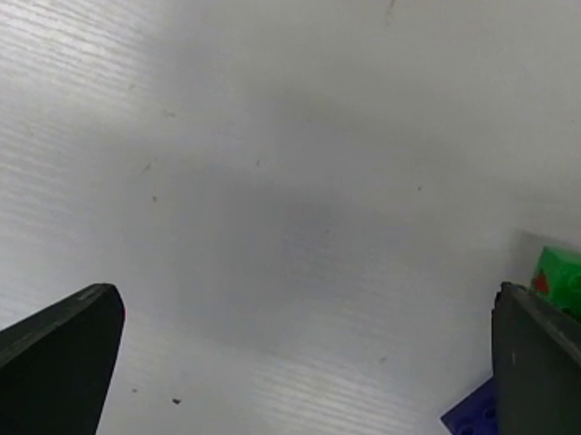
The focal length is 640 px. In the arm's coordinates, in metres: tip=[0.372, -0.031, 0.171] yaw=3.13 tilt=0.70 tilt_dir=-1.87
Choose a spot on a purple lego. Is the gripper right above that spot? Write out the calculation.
Purple lego: at (469, 421)
Spot straight below the gripper: (219, 197)
Error right in the image ≈ 0.134 m
Error up in the image ≈ -0.127 m
Image right, in the arm's axes = (cos(yaw), sin(yaw)) = (cos(3.13), sin(3.13)) = (-1.000, 0.012)
Image up, in the arm's axes = (-sin(yaw), cos(yaw)) = (-0.012, -1.000)
Move = error right × image right + error up × image up = 0.134 × (-1.000, 0.012) + (-0.127) × (-0.012, -1.000) = (-0.132, 0.129) m
New position = tip + move = (0.372, -0.031) + (-0.132, 0.129) = (0.240, 0.098) m
Distance to move = √((-0.132)² + 0.129²) = 0.185 m
Lined up (within 0.02 m)? 0.185 ≥ 0.02, so no
